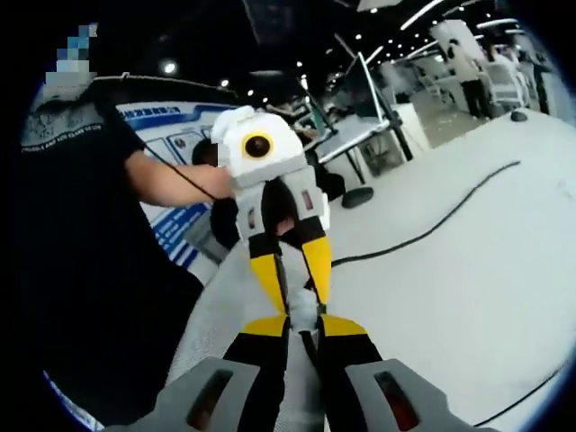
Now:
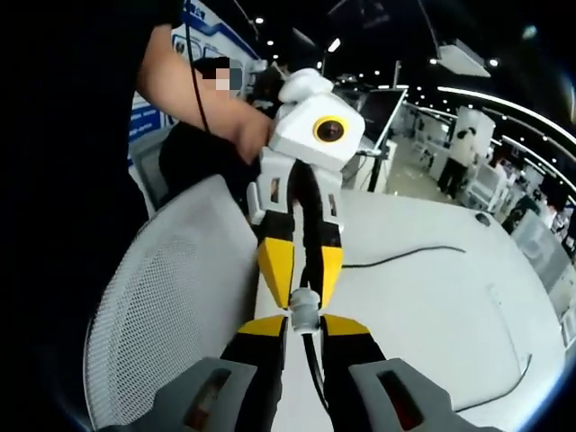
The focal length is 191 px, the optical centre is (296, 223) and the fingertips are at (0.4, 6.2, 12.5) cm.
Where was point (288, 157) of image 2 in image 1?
[256, 184]
